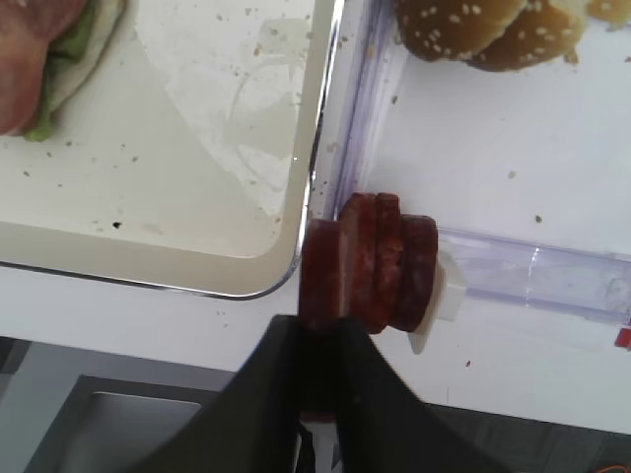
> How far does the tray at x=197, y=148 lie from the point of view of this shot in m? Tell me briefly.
Roughly 0.225 metres.
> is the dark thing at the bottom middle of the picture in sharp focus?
no, it looks blurry.
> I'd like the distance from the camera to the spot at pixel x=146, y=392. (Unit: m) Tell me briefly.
Maybe 0.480 metres.
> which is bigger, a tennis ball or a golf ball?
a tennis ball is bigger than a golf ball.
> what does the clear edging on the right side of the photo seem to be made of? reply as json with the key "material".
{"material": "clear plastic"}
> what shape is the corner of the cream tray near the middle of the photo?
it's rounded rather than sharp.
